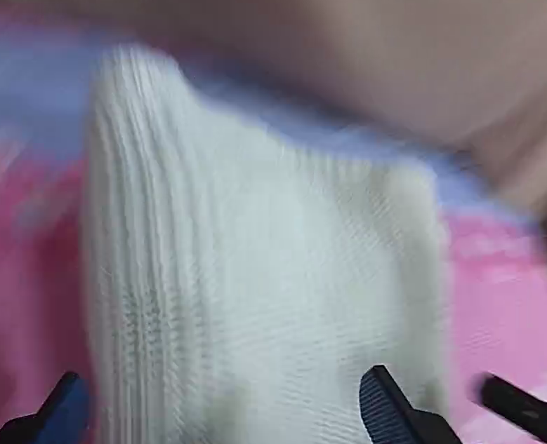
Of the two, the spot at <394, 59> and the spot at <49, 331>, the one nearest the camera is the spot at <49, 331>.
The spot at <509, 103> appears at a camera distance of 55 centimetres.
The distance from the camera to the spot at <284, 129> comes out to 50 centimetres.
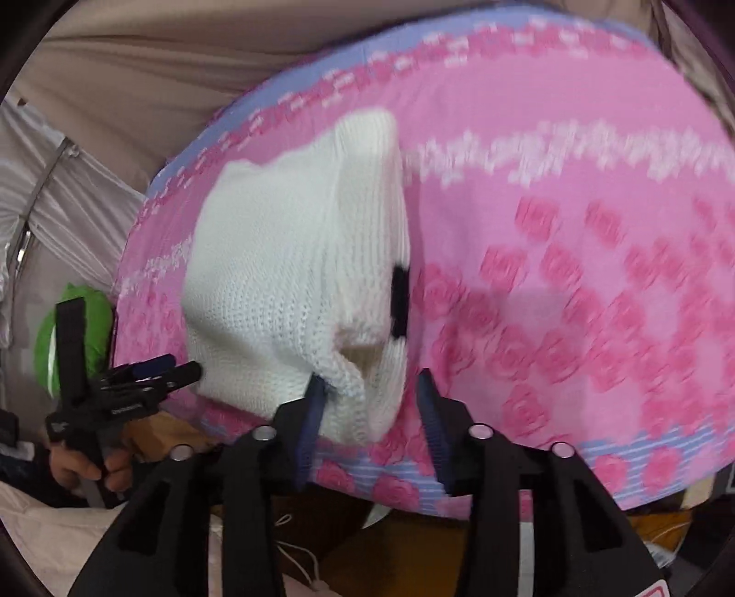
Of the two, the spot at <349, 275> and the spot at <202, 376>, the one nearest the camera is the spot at <349, 275>.
The spot at <542, 206> appears at a camera distance of 16 centimetres.
The distance from the camera to the spot at <545, 499> comes out to 6 centimetres.
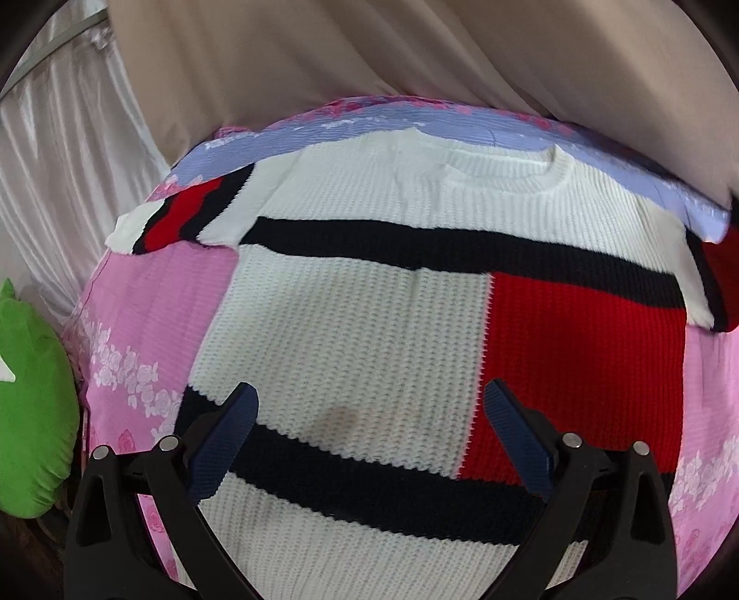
Of the two, the spot at <293, 292> and the spot at <238, 374>, the one nearest the camera is the spot at <238, 374>.
The spot at <355, 112> appears at a camera distance of 44 centimetres.
The distance from the camera to the spot at <520, 87> comes out to 33 centimetres.
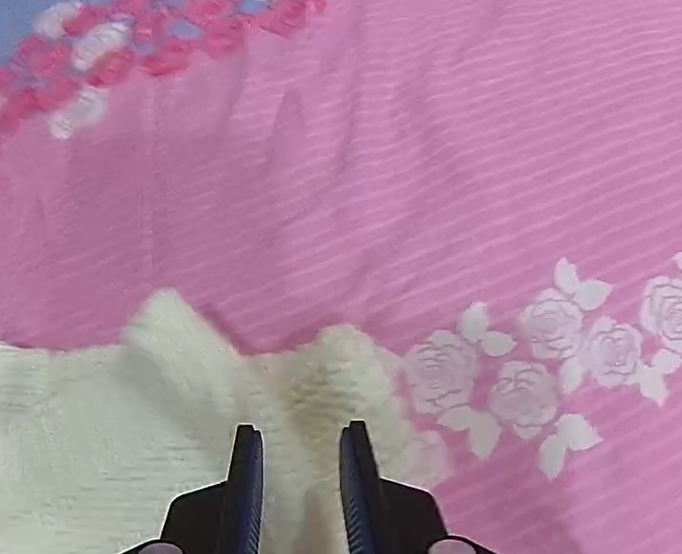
Of the two, the spot at <641, 384> and the spot at <340, 277>, the one nearest the camera is the spot at <641, 384>.
The spot at <408, 431> appears at a camera distance of 16 centimetres.
The distance from the camera to the spot at <663, 360> comes out to 15 centimetres.
